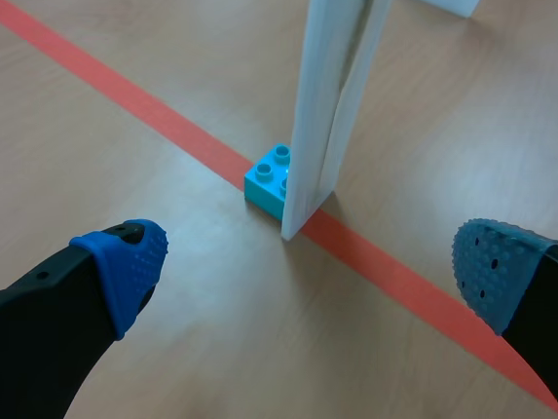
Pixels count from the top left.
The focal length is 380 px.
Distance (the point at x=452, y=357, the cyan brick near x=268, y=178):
4.9 in
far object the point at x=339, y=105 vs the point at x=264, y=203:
the point at x=264, y=203
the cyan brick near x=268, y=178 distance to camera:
7.8 in
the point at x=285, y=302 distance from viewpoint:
7.4 in
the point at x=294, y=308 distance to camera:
7.3 in
